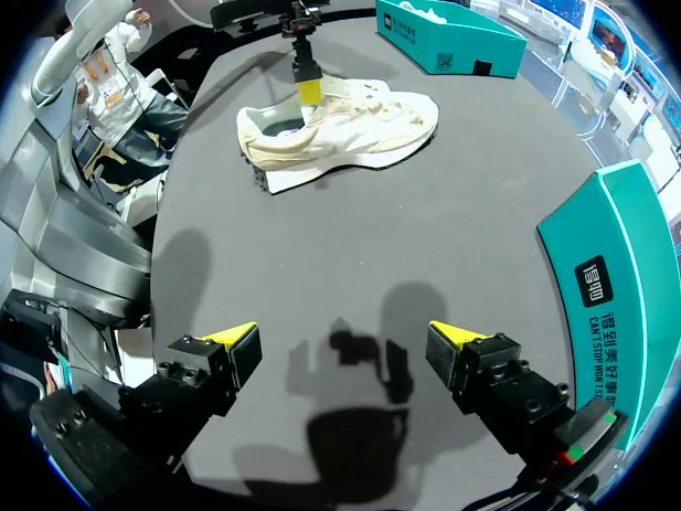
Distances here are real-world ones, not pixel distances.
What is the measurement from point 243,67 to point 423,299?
0.799 metres

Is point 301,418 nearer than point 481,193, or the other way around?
point 301,418

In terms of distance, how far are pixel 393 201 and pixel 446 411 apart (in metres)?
0.267

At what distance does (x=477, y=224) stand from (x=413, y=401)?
0.228m

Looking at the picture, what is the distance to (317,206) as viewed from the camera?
303 millimetres

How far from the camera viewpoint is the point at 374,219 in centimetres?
28.6

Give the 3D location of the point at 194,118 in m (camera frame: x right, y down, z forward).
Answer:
(-0.383, -0.350, 0.445)

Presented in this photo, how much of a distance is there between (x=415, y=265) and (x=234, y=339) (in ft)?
0.714

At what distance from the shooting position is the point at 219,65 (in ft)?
1.893

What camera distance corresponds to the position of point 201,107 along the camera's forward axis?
462mm

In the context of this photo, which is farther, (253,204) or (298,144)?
(253,204)

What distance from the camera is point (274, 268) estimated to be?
283 millimetres

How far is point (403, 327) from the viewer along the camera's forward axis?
9.50 inches

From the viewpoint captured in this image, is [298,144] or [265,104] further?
[265,104]

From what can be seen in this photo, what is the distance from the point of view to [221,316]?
0.272 metres

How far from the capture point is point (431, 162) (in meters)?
0.303

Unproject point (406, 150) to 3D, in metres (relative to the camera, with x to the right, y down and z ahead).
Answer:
(0.093, -0.146, 0.295)

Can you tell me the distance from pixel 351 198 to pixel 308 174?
6.7 centimetres

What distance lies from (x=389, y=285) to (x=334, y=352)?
0.096 metres

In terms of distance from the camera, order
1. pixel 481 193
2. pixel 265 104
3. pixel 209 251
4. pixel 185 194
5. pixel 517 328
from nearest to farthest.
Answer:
pixel 517 328
pixel 481 193
pixel 209 251
pixel 185 194
pixel 265 104

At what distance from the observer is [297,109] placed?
26.8 centimetres

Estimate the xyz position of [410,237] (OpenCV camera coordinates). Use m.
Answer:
(0.083, -0.021, 0.273)

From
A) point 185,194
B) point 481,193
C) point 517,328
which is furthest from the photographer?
point 185,194
